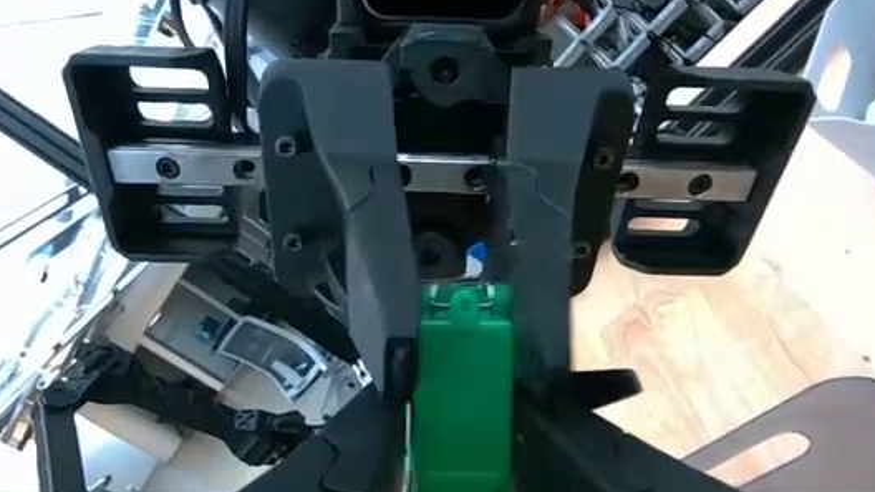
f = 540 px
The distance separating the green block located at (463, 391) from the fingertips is 0.021 m.
